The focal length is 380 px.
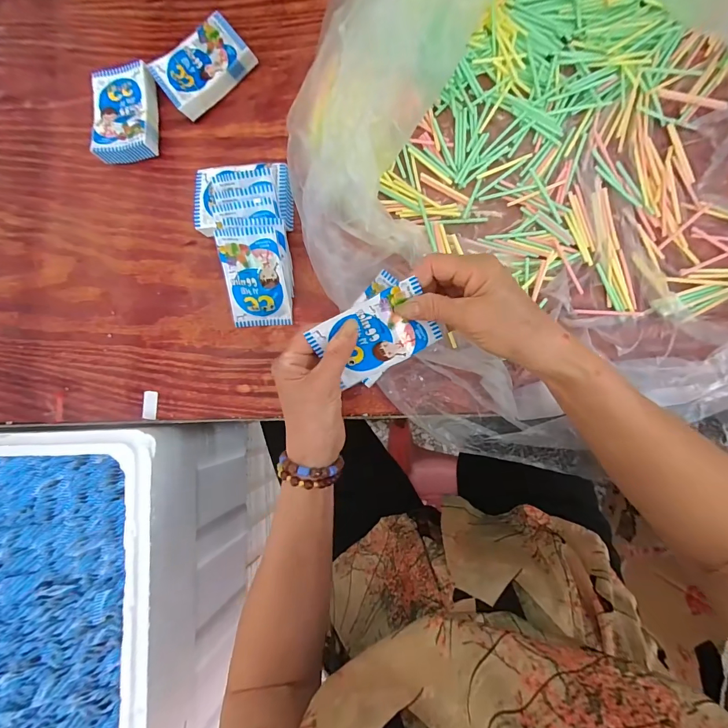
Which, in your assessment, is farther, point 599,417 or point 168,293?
point 168,293

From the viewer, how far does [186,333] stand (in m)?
0.439

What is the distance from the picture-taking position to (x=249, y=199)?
386 mm

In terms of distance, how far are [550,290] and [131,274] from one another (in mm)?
471

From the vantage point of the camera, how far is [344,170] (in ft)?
1.066

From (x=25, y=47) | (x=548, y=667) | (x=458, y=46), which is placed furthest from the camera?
(x=25, y=47)

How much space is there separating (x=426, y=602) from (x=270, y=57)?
2.041 ft

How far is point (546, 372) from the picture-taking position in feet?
0.883

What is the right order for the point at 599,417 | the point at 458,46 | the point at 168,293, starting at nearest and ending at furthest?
the point at 599,417 < the point at 458,46 < the point at 168,293

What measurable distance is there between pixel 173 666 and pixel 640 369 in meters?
0.590

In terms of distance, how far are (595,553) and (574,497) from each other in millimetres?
66

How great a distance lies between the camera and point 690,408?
13.28 inches

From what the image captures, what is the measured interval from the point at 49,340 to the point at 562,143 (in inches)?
24.77

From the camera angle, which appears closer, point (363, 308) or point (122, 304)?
point (363, 308)

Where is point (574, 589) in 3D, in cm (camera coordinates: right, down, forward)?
(19.7, 21.1, 35.1)

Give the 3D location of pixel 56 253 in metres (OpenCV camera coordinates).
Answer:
(-0.387, -0.139, 0.473)

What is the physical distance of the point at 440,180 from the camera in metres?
0.402

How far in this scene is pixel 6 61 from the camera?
1.659 ft

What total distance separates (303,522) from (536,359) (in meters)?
0.225

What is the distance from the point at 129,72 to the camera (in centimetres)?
44.7

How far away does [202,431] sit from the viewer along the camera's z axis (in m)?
0.510

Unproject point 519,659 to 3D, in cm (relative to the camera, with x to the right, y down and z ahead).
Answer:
(9.6, 18.2, 23.2)
